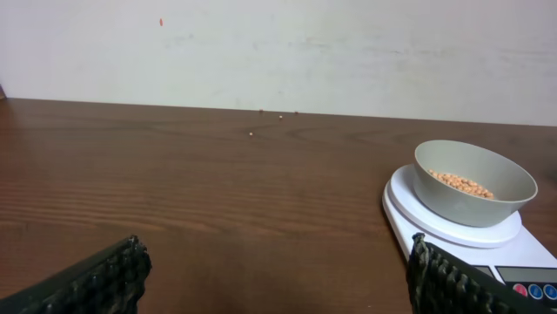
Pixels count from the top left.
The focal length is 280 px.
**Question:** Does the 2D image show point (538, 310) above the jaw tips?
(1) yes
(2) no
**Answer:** 2

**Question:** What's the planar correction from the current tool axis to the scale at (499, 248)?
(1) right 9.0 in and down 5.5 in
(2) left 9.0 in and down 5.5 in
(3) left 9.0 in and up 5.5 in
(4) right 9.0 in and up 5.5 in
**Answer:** 1

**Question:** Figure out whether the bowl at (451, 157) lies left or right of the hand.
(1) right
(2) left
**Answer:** 1

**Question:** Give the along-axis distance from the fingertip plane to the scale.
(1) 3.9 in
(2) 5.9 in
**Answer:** 2

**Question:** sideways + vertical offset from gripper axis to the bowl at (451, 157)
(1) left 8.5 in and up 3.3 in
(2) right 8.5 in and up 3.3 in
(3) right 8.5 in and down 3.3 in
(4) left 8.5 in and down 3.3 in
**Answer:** 3

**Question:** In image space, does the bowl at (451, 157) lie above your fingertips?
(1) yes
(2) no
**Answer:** 1

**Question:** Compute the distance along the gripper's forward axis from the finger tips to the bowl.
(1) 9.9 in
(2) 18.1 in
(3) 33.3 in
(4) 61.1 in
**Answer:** 1

